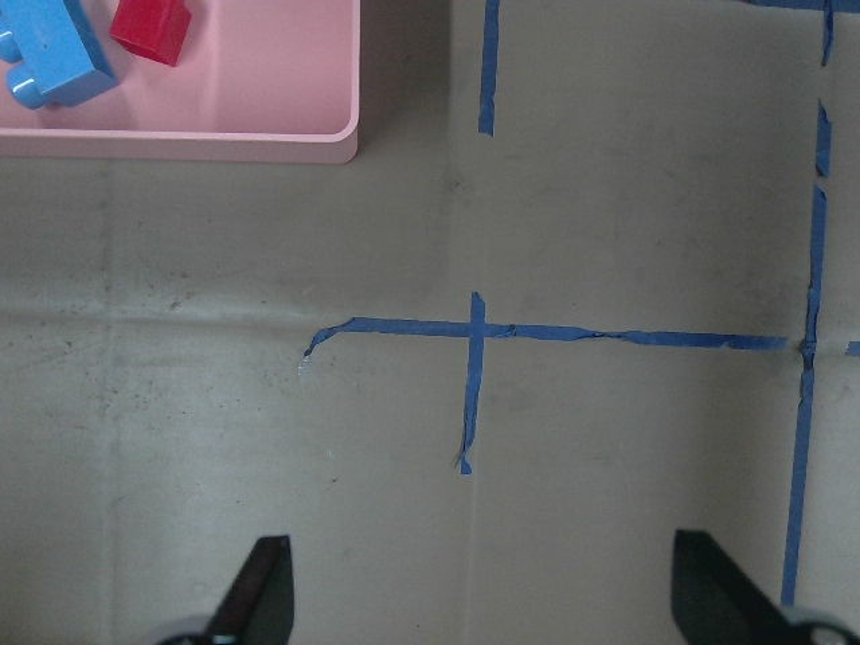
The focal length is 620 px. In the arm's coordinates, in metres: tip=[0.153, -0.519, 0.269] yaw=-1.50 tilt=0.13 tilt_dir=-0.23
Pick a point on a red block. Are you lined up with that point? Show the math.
Red block: at (151, 27)
Spot straight below the gripper: (436, 411)
Offset right in the image ≈ -0.171 m
Offset up in the image ≈ 0.244 m
Image right, in the arm's axes = (cos(yaw), sin(yaw)) = (cos(-1.50), sin(-1.50)) = (0.071, -0.997)
Image up, in the arm's axes = (-sin(yaw), cos(yaw)) = (0.997, 0.071)
Move = offset right × image right + offset up × image up = -0.171 × (0.071, -0.997) + 0.244 × (0.997, 0.071) = (0.231, 0.188) m
Target = tip + move = (0.153, -0.519) + (0.231, 0.188) = (0.384, -0.331) m
Distance to move = √(0.231² + 0.188²) = 0.298 m
Lined up (within 0.02 m)? 0.298 ≥ 0.02, so no
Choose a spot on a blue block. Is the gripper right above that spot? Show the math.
Blue block: at (63, 67)
Spot straight below the gripper: (436, 411)
Offset right in the image ≈ -0.224 m
Offset up in the image ≈ 0.219 m
Image right, in the arm's axes = (cos(yaw), sin(yaw)) = (cos(-1.50), sin(-1.50)) = (0.071, -0.997)
Image up, in the arm's axes = (-sin(yaw), cos(yaw)) = (0.997, 0.071)
Move = offset right × image right + offset up × image up = -0.224 × (0.071, -0.997) + 0.219 × (0.997, 0.071) = (0.202, 0.239) m
Target = tip + move = (0.153, -0.519) + (0.202, 0.239) = (0.355, -0.280) m
Distance to move = √(0.202² + 0.239²) = 0.313 m
Lined up (within 0.02 m)? 0.313 ≥ 0.02, so no
